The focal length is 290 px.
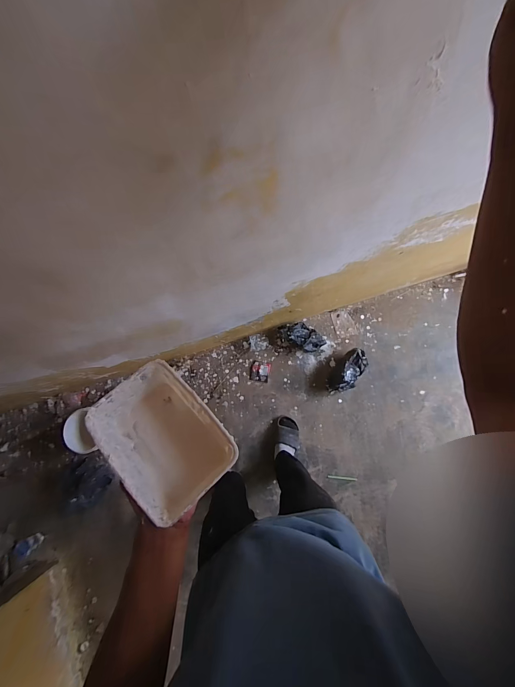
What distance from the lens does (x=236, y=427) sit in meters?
1.332

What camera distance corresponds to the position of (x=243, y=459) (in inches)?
51.56

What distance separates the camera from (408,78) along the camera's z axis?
12.59 inches

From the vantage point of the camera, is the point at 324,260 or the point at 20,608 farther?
the point at 20,608

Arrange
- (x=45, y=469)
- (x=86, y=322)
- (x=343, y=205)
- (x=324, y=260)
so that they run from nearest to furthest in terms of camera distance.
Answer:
(x=343, y=205) → (x=86, y=322) → (x=324, y=260) → (x=45, y=469)

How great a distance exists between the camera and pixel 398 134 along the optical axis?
1.290ft

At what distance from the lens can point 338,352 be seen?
1358 mm

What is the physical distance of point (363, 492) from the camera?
1.253 meters

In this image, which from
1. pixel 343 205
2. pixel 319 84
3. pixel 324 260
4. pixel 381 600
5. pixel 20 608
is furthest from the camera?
pixel 20 608

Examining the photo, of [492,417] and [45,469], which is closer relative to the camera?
[492,417]

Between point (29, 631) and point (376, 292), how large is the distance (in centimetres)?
188.0

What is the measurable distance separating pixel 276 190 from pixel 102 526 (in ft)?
5.126

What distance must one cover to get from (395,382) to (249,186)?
117.7cm

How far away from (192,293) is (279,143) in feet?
1.400

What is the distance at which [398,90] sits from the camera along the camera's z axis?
33.0 centimetres

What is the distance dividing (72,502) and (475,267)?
1409 millimetres

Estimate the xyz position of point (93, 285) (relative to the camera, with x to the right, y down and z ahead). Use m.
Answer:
(-0.345, -0.122, 0.609)

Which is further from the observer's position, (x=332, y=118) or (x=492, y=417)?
(x=332, y=118)

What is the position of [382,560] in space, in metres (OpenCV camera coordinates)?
(0.513, 0.890, 1.186)

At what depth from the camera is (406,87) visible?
32.9 cm

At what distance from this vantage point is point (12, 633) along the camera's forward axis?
3.167ft

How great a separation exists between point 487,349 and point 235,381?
1.154m

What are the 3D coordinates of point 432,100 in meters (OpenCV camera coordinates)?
(0.214, -0.299, 0.356)
